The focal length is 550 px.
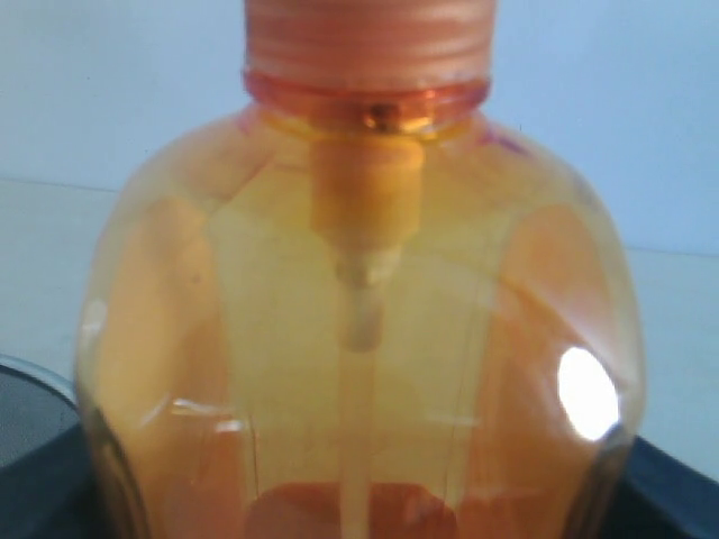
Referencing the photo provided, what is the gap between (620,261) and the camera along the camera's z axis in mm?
451

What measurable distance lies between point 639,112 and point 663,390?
21.9 cm

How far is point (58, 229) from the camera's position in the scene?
49.1 centimetres

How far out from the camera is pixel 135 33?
1.562 feet

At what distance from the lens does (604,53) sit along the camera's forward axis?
1.368ft

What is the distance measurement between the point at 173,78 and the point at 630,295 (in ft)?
1.36

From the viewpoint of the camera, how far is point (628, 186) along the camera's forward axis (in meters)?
0.46

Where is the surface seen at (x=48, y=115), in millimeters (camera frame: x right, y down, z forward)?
(-295, -123, 534)

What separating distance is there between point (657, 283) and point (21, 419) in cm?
42.1

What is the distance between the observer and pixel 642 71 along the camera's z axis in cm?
41.8

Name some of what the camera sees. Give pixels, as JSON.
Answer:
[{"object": "bottle", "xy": [361, 336]}]

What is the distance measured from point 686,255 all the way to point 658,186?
2.55 inches

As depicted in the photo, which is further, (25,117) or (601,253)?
(25,117)

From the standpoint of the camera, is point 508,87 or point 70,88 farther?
point 70,88

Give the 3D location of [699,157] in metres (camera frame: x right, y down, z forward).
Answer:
(0.269, -0.068, 0.440)

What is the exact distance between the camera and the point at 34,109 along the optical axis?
0.53m

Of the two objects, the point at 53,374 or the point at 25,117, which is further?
the point at 25,117

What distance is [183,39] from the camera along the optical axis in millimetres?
471
